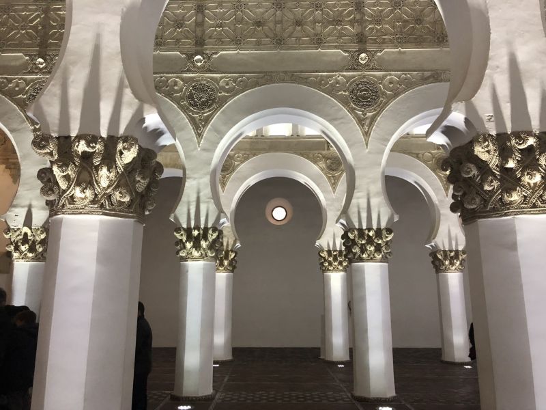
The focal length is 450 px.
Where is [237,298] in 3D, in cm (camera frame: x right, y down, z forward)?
(-93, 247, 1204)

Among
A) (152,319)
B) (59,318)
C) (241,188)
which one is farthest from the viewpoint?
(152,319)

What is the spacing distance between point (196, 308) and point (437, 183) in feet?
17.1

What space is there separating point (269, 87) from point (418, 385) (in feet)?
15.5

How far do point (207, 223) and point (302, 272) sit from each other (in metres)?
6.86

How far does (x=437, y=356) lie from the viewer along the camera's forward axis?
32.8ft

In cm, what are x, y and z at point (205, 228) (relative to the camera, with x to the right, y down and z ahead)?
(-85, 30, 571)

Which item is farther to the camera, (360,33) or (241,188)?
(241,188)

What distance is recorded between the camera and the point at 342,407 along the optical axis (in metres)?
5.16

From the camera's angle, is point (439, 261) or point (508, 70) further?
point (439, 261)

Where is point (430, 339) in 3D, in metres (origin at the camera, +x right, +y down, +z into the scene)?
(4.10, 3.50, 11.84)

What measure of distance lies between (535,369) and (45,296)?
8.70 ft

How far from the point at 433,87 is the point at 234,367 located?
581 cm

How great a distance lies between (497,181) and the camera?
8.55 ft

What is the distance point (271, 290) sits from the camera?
12109 mm

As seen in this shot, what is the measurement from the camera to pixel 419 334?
466 inches

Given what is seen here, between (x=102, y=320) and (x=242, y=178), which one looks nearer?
(x=102, y=320)

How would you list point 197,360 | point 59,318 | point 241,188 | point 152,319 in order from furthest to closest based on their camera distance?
point 152,319
point 241,188
point 197,360
point 59,318

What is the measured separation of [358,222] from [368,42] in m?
2.41

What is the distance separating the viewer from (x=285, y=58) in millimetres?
5996

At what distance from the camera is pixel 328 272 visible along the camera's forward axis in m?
9.09

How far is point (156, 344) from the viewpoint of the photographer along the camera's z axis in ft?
38.3

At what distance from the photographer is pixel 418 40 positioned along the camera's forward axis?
236 inches
